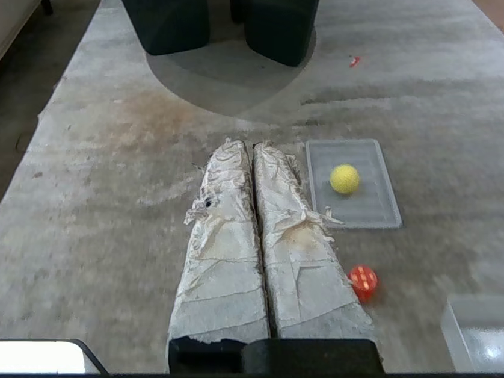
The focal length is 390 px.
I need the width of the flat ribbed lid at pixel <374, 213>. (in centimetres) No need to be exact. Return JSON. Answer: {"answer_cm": 19}
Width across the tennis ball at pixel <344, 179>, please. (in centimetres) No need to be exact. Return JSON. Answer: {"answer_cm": 6}
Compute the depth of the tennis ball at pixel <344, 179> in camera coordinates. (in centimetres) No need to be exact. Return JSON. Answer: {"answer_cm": 86}
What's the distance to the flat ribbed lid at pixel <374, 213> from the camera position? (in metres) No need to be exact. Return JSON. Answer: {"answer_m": 0.86}
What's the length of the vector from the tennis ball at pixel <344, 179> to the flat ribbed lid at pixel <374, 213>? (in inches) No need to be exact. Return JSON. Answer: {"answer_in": 4}
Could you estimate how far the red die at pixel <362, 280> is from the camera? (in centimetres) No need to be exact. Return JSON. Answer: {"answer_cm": 71}
